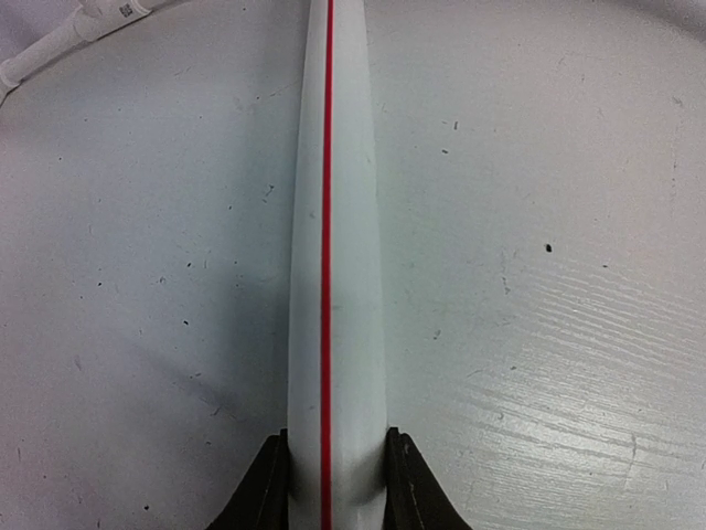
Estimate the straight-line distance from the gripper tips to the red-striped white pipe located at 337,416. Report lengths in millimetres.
10

